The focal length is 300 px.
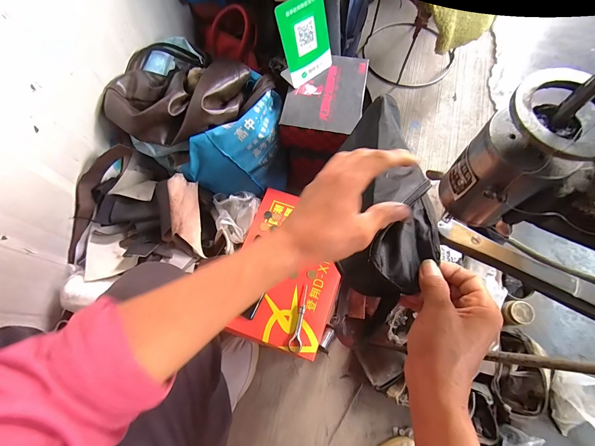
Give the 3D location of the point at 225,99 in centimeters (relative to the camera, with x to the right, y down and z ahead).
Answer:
(-15.1, -25.7, 61.8)

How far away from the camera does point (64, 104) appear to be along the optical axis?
0.529 meters

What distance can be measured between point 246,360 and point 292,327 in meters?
0.143

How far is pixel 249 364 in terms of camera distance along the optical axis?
64.7cm

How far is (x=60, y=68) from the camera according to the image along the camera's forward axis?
501 mm

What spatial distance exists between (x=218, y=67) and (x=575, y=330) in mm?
984

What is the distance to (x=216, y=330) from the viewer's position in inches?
11.07

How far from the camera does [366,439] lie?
639 mm

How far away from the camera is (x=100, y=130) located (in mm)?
602

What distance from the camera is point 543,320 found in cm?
70.3

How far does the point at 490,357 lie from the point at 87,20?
0.890 metres

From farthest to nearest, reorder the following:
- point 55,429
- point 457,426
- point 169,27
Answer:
1. point 169,27
2. point 457,426
3. point 55,429

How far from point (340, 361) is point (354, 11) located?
86.1cm

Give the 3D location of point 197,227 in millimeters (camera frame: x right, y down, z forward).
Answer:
(-214, 10, 637)

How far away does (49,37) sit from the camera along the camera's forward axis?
468 mm

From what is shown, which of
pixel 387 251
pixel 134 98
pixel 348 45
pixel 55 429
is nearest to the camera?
pixel 55 429

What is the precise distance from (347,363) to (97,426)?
55.0cm

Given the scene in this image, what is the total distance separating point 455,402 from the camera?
247mm

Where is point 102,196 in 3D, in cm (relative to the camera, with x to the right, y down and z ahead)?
(-40.4, -5.5, 61.5)

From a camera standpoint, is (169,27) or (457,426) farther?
(169,27)

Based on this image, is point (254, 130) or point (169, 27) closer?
point (254, 130)

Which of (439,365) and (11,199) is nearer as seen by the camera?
(439,365)

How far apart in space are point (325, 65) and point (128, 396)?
2.178 ft
